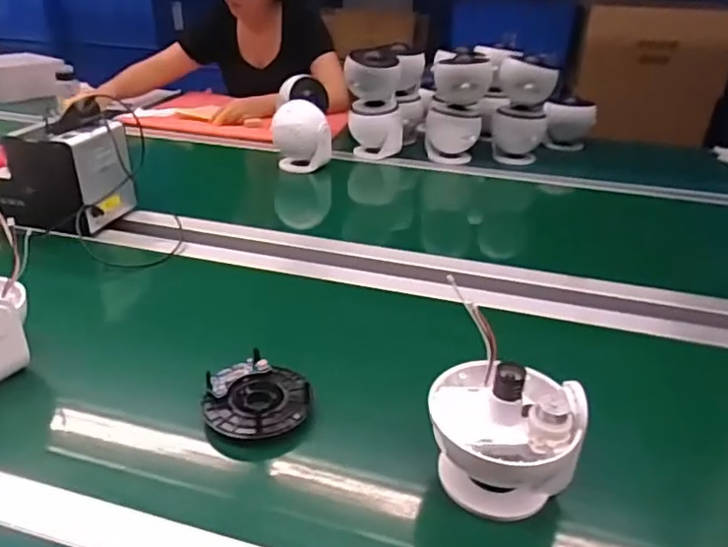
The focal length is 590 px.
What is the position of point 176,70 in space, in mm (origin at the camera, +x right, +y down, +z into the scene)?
(-529, -573, 1673)

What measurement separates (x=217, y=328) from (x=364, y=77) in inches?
22.98

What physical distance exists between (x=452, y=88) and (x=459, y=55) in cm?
6.9

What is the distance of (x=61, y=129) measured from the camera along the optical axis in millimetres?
867

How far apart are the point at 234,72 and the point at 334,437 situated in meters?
1.62

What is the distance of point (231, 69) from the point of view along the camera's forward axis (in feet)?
7.43

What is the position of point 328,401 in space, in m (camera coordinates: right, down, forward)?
(-0.069, 0.247, 1.143)

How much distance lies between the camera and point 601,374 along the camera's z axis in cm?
107.8

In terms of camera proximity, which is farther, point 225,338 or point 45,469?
point 225,338

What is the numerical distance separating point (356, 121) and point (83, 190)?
1.989ft

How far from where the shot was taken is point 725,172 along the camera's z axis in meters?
1.22

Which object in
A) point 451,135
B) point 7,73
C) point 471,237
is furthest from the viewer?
point 7,73

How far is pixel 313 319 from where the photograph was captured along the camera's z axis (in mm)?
1141

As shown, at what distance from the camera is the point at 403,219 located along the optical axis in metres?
1.44

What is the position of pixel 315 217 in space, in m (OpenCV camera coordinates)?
(-0.105, -0.120, 1.278)

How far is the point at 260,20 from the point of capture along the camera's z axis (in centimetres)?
163.2

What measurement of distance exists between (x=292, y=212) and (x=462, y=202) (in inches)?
16.35

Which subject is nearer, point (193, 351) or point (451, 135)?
point (193, 351)

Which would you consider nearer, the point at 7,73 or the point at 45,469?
the point at 45,469

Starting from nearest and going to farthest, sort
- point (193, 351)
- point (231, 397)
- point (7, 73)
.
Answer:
point (231, 397) → point (193, 351) → point (7, 73)

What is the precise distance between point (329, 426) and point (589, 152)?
2.824 feet

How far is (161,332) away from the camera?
102.9 cm

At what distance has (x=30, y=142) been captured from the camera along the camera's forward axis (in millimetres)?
845
